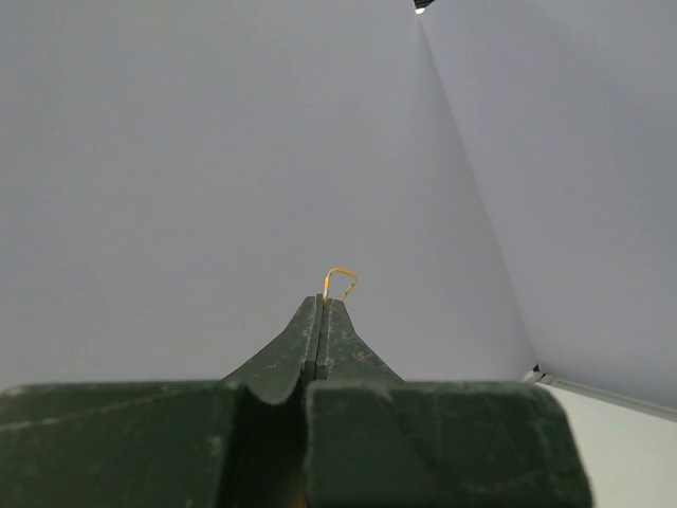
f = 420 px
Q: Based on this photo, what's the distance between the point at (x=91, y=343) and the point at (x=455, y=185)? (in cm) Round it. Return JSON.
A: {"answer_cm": 77}
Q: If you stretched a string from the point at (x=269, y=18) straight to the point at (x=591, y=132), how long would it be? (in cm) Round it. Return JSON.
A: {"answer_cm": 60}
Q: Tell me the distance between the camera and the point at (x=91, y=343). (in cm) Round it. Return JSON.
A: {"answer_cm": 59}
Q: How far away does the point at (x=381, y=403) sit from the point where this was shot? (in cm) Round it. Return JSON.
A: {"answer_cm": 3}
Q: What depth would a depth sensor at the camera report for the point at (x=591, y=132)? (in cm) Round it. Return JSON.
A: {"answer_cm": 73}
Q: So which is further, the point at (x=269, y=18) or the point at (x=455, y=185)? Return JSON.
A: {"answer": "point at (x=455, y=185)"}
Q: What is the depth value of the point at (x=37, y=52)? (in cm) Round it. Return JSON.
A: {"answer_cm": 53}
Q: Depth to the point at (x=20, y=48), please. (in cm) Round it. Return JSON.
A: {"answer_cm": 52}
